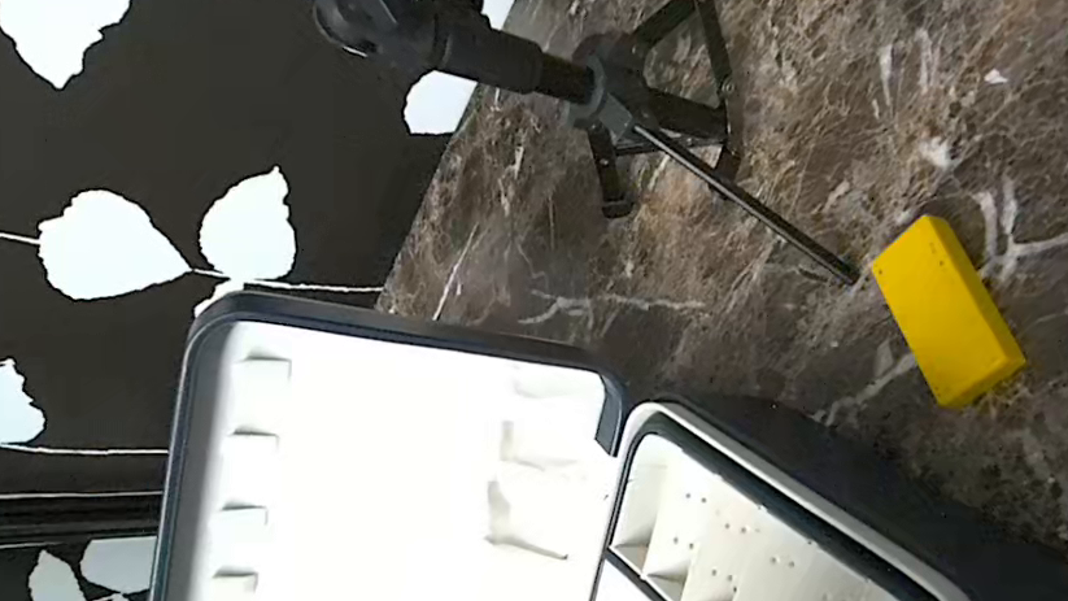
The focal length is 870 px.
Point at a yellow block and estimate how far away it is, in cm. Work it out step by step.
Pixel: (940, 301)
Endpoints: (900, 236), (987, 391)
Apparent size = √((987 − 900)² + (391 − 236)²) = 178 px
Real size ≈ 6.1 cm
Depth = focal length × real size / apparent size = 870 × 6.1 / 178 = 29.8 cm
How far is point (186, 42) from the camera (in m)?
0.555
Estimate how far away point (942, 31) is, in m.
0.328
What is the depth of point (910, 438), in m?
0.328
